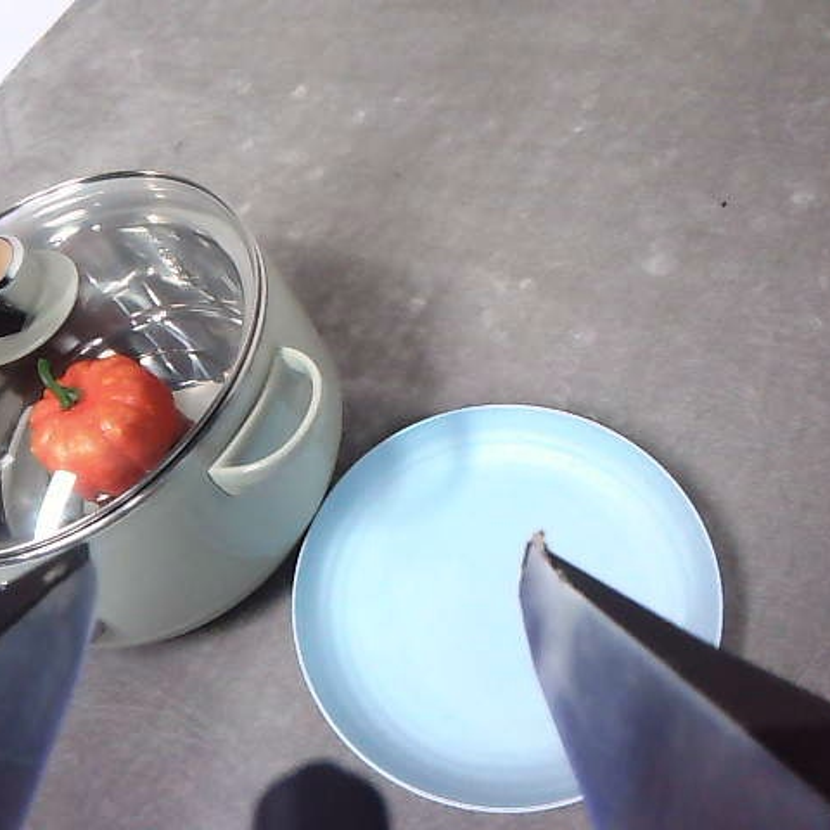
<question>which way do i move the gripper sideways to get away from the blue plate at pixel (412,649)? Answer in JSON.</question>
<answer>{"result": "left"}</answer>
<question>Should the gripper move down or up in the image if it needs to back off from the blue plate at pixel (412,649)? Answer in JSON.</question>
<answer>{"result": "up"}</answer>
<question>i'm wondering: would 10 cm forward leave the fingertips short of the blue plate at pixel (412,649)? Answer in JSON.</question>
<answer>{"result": true}</answer>
